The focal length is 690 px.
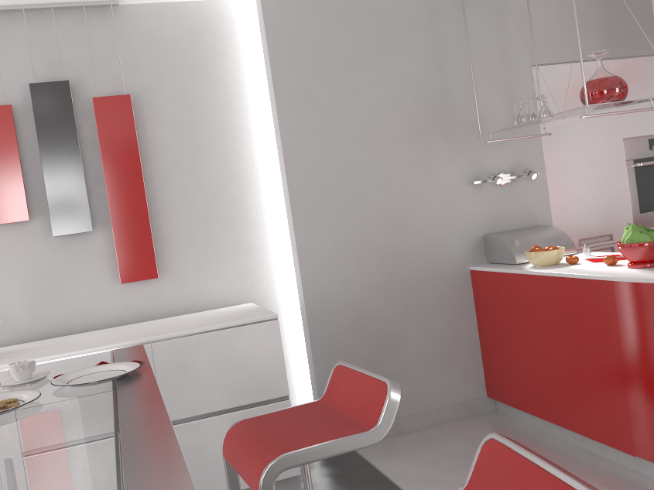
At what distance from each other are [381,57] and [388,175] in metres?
0.68

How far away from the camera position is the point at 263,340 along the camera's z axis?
325cm

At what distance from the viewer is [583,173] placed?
436 cm

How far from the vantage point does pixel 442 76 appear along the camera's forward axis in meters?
4.06

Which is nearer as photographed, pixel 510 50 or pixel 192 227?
pixel 192 227

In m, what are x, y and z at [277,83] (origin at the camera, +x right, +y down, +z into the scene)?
(-0.27, -0.88, 3.74)

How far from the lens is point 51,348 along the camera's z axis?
3158 mm

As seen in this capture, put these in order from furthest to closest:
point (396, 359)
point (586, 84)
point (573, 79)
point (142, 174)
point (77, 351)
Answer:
1. point (573, 79)
2. point (396, 359)
3. point (142, 174)
4. point (586, 84)
5. point (77, 351)

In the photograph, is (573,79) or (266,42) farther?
(573,79)

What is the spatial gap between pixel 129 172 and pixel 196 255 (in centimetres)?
58

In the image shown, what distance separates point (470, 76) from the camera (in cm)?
411

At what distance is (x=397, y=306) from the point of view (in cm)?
397

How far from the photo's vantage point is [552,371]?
11.5 ft

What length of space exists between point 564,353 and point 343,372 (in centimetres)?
166

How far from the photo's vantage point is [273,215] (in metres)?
3.96

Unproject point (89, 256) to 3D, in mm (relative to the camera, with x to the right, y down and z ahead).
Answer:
(-1273, 62, 3644)

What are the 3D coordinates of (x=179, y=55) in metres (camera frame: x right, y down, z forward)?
(-0.82, -1.06, 3.79)

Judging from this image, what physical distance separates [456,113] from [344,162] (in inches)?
30.3

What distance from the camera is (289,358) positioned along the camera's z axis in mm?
3991

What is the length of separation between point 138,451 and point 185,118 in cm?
295

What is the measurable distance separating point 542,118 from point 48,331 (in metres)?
2.74

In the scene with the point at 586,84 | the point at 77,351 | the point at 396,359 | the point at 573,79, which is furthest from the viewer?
the point at 573,79
